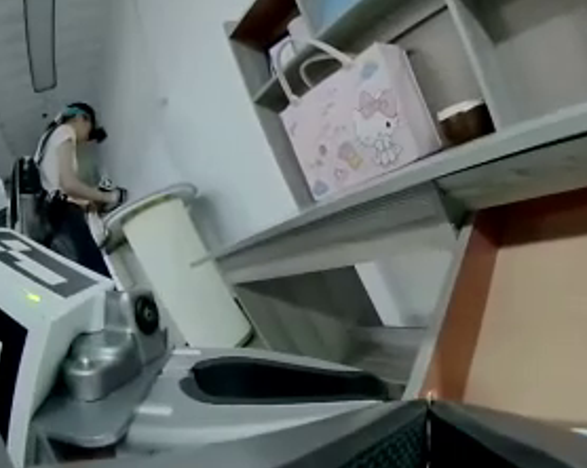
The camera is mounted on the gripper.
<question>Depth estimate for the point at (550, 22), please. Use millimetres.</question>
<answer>360</answer>
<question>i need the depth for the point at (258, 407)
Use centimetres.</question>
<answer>11.6</answer>
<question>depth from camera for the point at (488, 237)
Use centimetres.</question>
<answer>25.4</answer>
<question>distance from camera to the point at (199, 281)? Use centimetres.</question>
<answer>145.0</answer>
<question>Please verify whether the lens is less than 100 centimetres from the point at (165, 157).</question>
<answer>no</answer>
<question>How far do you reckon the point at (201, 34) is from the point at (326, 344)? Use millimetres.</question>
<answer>1255</answer>
